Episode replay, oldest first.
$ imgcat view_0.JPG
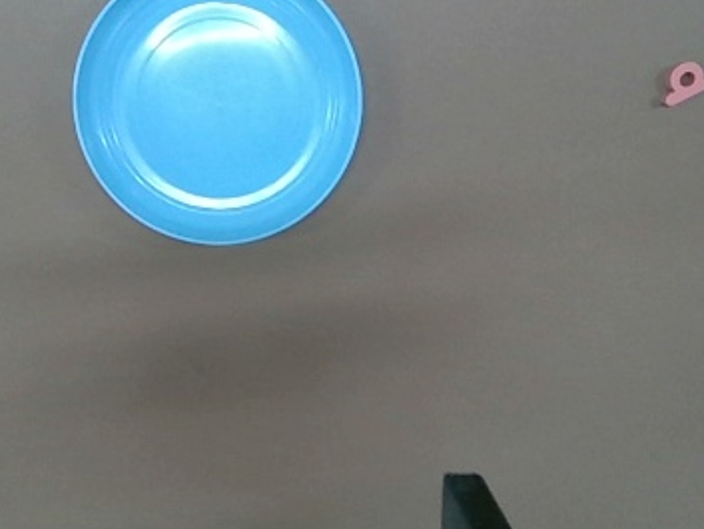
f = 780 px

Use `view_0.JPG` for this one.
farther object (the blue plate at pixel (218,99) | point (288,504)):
point (288,504)
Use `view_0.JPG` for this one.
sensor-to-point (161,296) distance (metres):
0.565
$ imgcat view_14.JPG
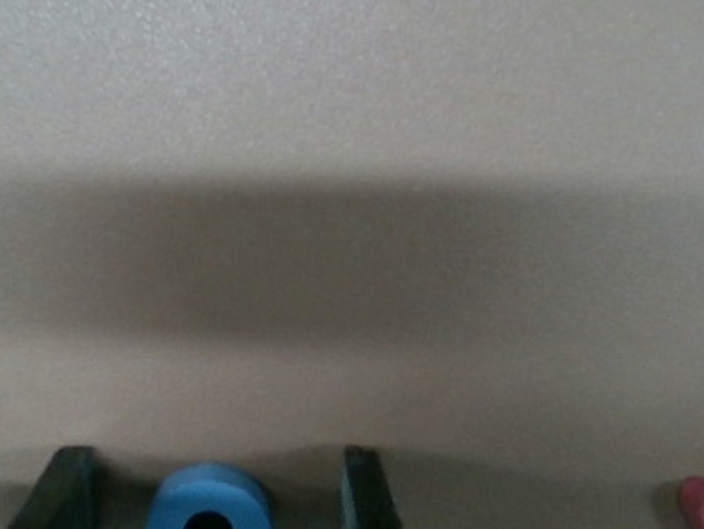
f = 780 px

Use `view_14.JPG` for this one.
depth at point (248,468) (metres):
0.160
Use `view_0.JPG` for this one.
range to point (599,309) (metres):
0.615
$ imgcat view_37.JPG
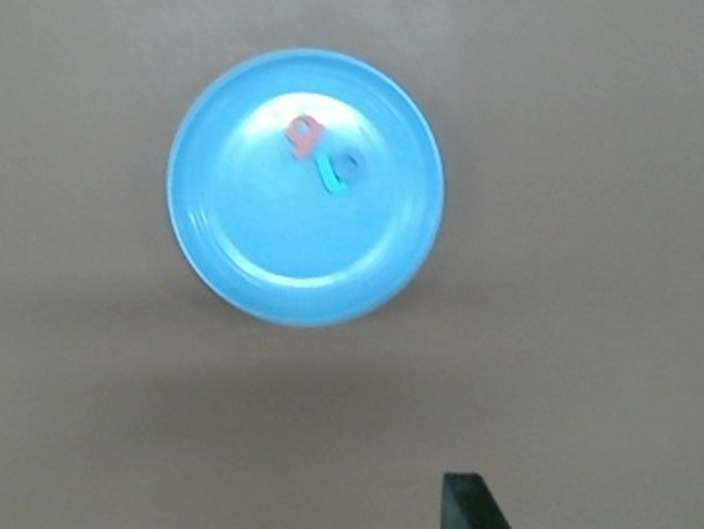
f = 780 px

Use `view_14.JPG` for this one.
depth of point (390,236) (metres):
0.154
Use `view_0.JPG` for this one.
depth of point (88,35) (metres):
0.486
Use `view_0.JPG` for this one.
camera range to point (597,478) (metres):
0.651
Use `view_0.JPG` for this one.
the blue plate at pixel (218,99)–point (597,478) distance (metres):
0.420
